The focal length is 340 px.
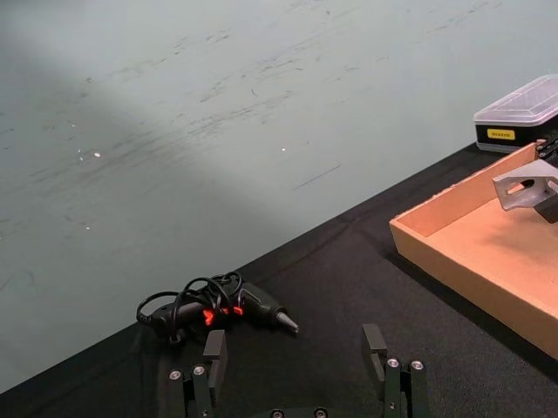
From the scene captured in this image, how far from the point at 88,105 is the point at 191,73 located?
182 mm

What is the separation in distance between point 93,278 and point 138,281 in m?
0.081

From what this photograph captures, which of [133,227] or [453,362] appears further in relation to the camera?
[133,227]

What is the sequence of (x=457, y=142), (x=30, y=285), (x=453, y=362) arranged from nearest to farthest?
(x=453, y=362) < (x=30, y=285) < (x=457, y=142)

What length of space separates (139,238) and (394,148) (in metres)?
0.581

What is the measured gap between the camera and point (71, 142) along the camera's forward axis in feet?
1.915

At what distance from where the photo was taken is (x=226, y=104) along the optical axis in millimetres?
644

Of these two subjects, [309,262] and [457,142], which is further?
[457,142]

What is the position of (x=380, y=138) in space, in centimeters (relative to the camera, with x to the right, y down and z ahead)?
(22.4, -14.5, 76.7)

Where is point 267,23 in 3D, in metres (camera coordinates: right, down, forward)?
(-0.024, -0.330, 0.626)

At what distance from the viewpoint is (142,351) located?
1.165ft

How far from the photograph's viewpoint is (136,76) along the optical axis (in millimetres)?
586

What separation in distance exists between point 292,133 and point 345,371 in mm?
522

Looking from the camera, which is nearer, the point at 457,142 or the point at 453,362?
the point at 453,362

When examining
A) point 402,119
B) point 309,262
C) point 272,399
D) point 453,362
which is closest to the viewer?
point 453,362

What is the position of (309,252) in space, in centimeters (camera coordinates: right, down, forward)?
(3.5, 5.8, 41.0)

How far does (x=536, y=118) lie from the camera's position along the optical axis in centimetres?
39.8

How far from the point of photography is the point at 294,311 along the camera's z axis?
0.330 m

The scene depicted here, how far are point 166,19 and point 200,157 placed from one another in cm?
24.0

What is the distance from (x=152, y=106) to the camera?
0.607 meters

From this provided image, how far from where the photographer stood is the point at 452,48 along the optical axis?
0.756m

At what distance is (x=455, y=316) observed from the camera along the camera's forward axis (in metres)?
0.262

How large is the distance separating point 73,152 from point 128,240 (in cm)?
18.6
